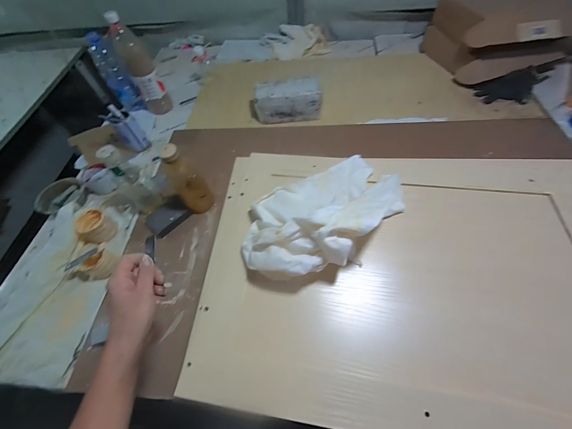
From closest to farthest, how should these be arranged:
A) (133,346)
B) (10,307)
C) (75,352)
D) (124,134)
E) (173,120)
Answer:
(133,346) → (75,352) → (10,307) → (124,134) → (173,120)

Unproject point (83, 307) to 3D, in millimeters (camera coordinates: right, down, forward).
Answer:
(-462, 211, 573)

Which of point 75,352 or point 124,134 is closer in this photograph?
point 75,352

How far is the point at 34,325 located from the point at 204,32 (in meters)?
1.28

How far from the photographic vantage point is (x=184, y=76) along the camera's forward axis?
109.7cm

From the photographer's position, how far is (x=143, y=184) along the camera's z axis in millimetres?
610

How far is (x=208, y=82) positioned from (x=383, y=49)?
774mm

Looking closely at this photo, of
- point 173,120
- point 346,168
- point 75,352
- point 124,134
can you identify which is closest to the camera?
point 346,168

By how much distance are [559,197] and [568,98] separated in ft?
2.77

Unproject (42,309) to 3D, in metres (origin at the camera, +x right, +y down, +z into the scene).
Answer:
(-0.562, 0.220, 0.580)

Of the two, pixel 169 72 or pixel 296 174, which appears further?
pixel 169 72

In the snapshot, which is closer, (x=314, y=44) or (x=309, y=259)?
(x=309, y=259)

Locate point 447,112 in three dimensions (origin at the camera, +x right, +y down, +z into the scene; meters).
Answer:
(0.542, -0.341, 0.843)

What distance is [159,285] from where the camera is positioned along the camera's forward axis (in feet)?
1.21

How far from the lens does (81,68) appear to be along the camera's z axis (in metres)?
1.29

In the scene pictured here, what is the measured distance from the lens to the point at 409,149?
0.75 metres

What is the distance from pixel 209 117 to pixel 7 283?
73.0 centimetres

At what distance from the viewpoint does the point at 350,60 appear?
1066 mm

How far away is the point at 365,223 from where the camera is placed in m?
0.29

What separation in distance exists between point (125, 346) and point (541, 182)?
65.3 cm

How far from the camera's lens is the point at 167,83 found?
1.09 meters

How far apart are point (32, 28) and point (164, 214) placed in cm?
150.6

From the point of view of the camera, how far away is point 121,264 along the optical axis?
1.150ft
